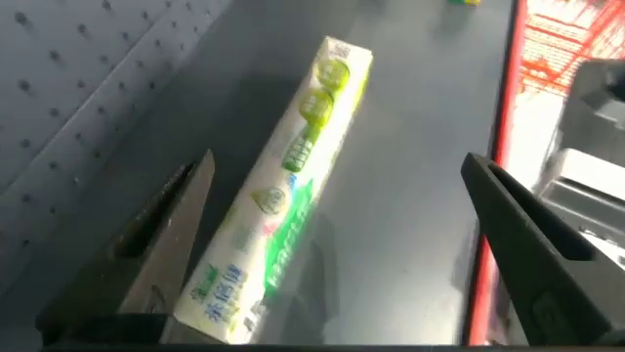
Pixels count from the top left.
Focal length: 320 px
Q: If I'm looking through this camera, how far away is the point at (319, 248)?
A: ~23.1 centimeters
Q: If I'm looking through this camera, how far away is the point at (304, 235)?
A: ~23.4 centimeters
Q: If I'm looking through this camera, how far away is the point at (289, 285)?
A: ~21.9 centimeters
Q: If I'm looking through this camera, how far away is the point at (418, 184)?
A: ~26.0 centimeters
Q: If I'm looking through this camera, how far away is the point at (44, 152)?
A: ~19.9 centimeters
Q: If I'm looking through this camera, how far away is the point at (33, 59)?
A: ~17.6 centimeters
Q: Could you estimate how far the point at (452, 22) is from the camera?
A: ~35.5 centimeters
